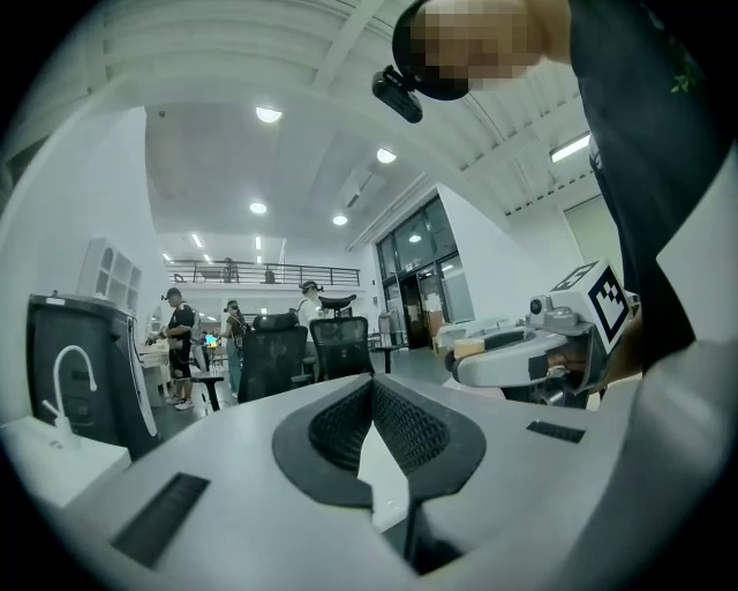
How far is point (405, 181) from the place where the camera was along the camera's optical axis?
15.987 ft

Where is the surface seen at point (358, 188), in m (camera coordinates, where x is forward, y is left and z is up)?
(4.625, 0.347, 3.115)

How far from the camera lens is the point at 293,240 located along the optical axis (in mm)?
6719

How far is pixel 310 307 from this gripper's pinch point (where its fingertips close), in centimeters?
193.3

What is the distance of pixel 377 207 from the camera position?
5.872 m

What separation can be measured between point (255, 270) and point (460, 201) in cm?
694.4

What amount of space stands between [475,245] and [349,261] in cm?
515.2

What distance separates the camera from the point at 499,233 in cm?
308.4

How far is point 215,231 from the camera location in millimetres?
5062

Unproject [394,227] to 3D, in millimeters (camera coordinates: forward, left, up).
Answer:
(6175, -927, 2490)

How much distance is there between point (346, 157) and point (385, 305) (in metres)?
5.120

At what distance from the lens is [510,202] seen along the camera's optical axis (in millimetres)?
2431

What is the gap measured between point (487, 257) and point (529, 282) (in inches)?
41.13

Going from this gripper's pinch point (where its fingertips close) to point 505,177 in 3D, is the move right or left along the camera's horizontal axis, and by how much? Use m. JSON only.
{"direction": "right", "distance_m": 1.956}

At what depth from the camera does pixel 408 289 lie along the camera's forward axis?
5.936m

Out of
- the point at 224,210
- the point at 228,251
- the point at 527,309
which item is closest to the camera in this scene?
the point at 527,309

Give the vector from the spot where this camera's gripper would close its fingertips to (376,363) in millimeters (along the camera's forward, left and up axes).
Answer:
(4374, -168, -1770)

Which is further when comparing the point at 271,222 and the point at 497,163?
the point at 271,222

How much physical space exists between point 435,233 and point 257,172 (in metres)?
5.603

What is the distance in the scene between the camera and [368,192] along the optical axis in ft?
17.413

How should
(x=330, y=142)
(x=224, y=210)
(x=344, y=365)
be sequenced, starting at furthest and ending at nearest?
1. (x=224, y=210)
2. (x=330, y=142)
3. (x=344, y=365)

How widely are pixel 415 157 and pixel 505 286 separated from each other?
3.143 m

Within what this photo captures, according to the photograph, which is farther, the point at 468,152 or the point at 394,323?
the point at 394,323

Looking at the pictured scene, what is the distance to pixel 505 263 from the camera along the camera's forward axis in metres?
3.059

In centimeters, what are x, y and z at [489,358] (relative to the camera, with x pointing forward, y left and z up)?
(12.1, -9.7, -5.2)

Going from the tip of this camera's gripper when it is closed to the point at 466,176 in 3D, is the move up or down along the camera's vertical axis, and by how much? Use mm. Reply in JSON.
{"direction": "up", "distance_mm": 1591}

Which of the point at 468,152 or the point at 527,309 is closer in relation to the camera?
the point at 468,152
